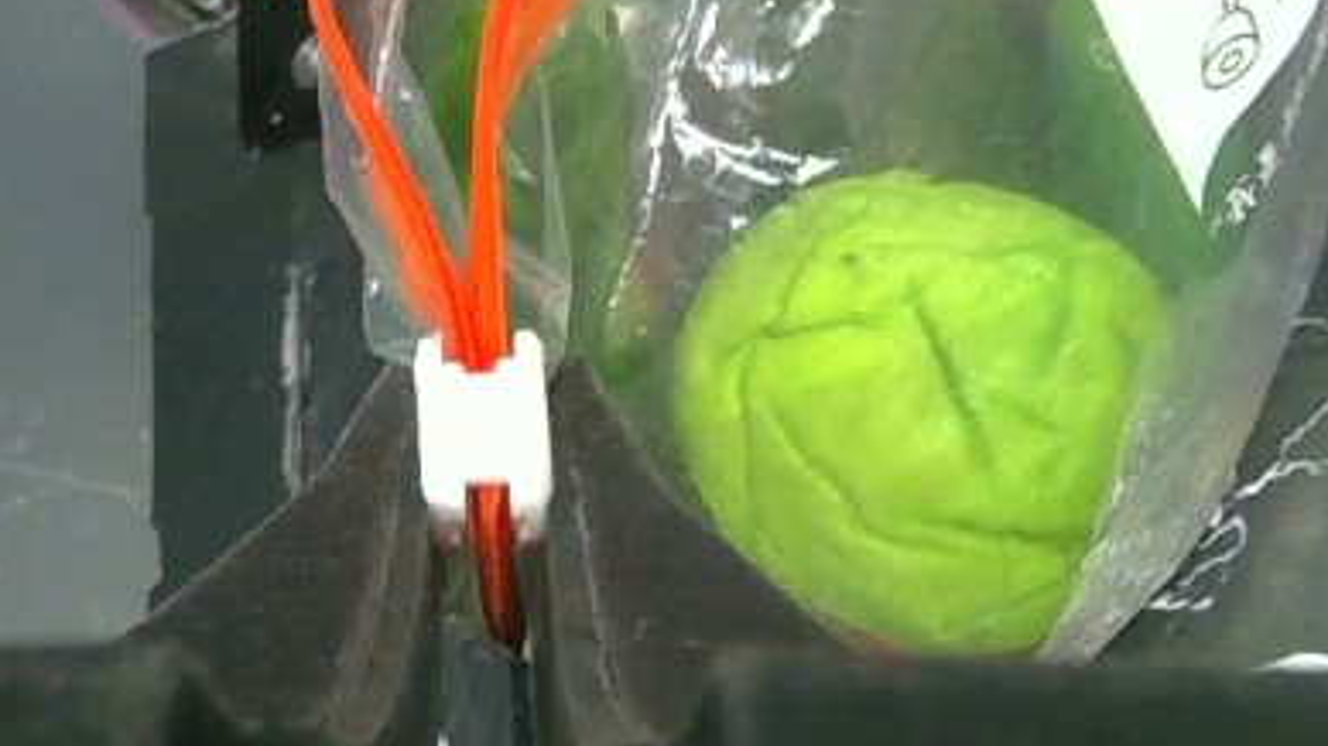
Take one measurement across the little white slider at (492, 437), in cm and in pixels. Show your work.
True size: about 1.0 cm
Edges: (419, 443), (549, 434)
Size in the image = sqrt((549 - 419)^2 + (443 - 434)^2) = 130 px
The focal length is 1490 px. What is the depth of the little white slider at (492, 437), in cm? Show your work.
Depth = focal length * true size / size in the image = 1490 * 1.0 / 130 = 11.5 cm
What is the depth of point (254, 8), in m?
0.505
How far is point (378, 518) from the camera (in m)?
0.098
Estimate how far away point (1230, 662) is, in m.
0.308
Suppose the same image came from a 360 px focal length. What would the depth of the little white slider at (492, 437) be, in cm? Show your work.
Depth = focal length * true size / size in the image = 360 * 1.0 / 130 = 2.8 cm
